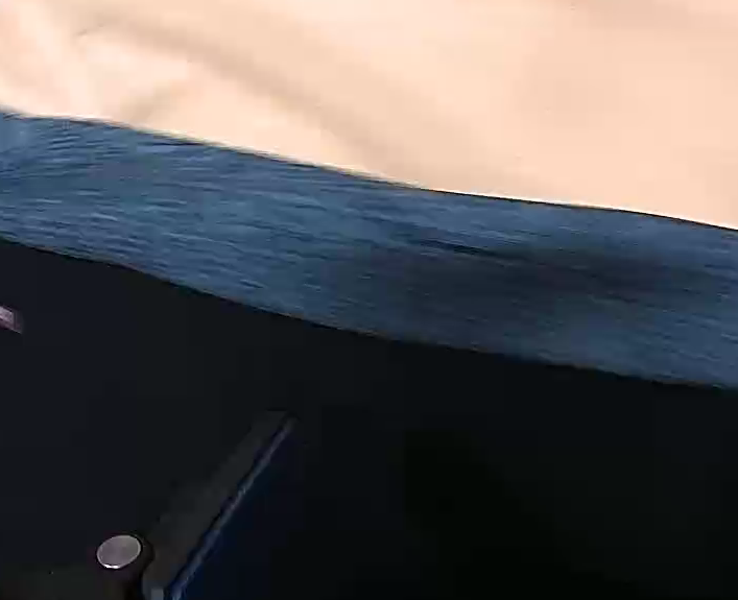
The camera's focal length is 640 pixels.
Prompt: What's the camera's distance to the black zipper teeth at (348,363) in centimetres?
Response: I can't find the black zipper teeth in this picture.

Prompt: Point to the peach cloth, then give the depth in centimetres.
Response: (643,72), 17.1 centimeters

